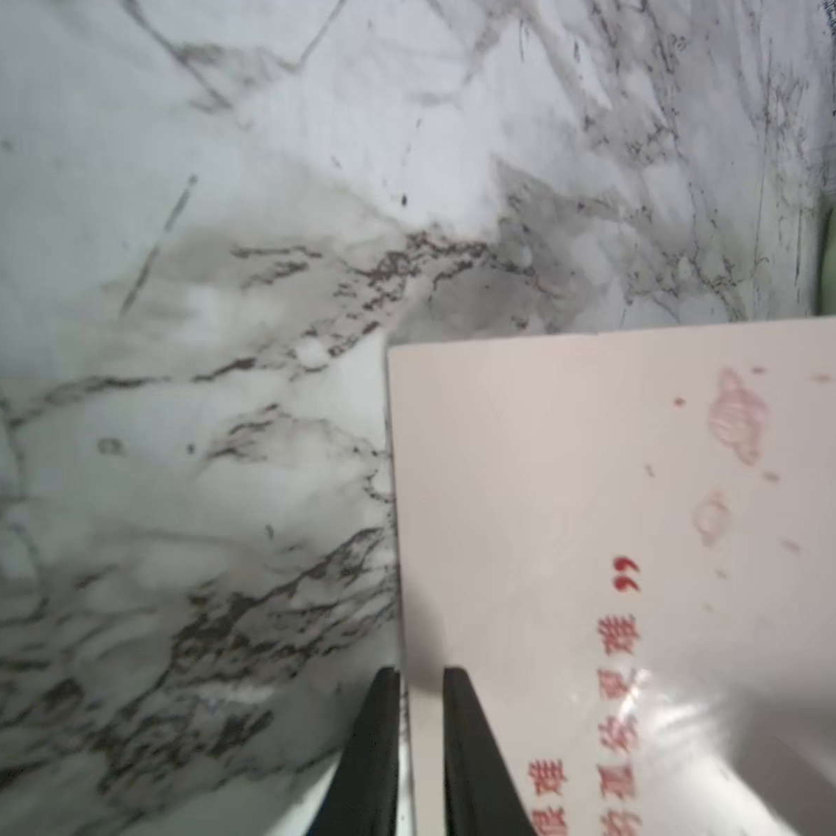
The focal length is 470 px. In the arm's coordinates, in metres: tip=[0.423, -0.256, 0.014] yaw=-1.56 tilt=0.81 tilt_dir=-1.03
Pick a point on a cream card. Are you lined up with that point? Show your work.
Cream card: at (646, 507)
Spot straight below the gripper: (410, 689)
Error right in the picture ≈ 0.032 m
Error up in the picture ≈ 0.036 m
Picture right, in the arm's axes = (cos(yaw), sin(yaw)) = (cos(-1.56), sin(-1.56)) = (0.011, -1.000)
Picture up, in the arm's axes = (-sin(yaw), cos(yaw)) = (1.000, 0.011)
Move = error right × picture right + error up × picture up = 0.032 × (0.011, -1.000) + 0.036 × (1.000, 0.011) = (0.036, -0.032) m
Goal = tip + move = (0.423, -0.256) + (0.036, -0.032) = (0.459, -0.288) m
Distance to move = √(0.036² + (-0.032)²) = 0.048 m
Lined up (within 0.02 m)? 0.048 ≥ 0.02, so no
